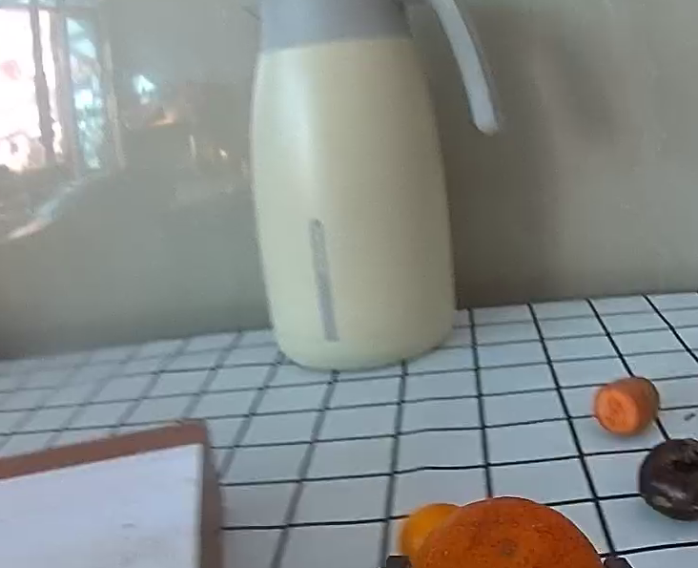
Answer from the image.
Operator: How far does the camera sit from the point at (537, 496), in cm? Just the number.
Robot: 30.5
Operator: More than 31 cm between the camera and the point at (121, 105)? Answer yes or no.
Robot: yes
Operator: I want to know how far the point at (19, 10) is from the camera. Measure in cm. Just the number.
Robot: 59.1
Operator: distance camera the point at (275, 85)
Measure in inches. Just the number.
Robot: 17.8
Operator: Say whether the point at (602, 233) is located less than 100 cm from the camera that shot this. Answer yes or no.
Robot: yes
